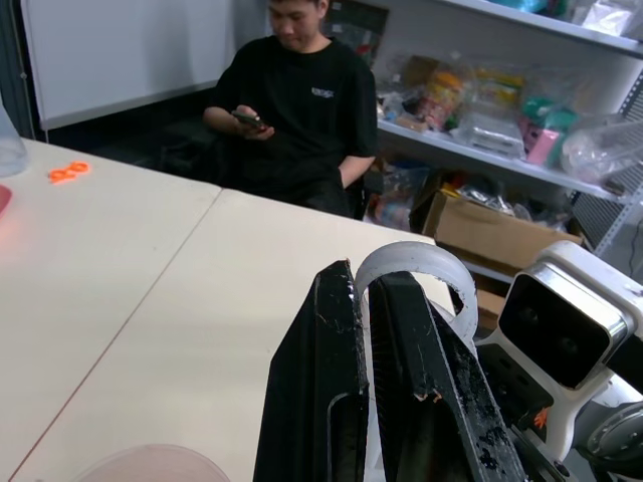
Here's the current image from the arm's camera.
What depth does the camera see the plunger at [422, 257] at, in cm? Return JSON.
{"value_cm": 8.9}

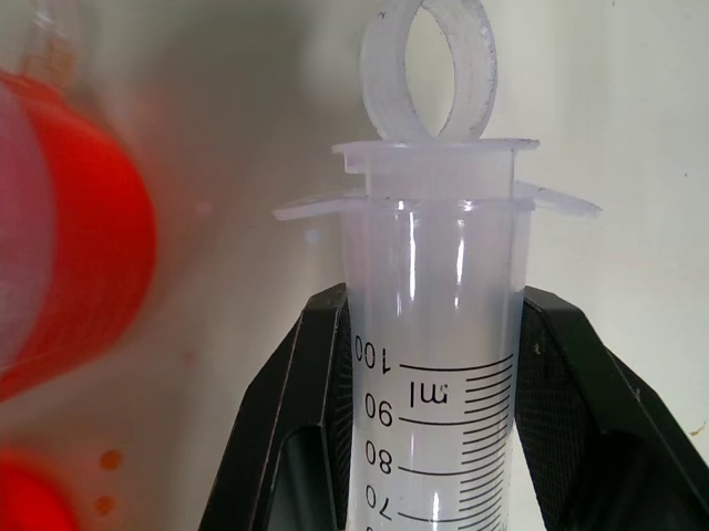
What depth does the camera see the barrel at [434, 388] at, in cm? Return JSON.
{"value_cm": 7.7}

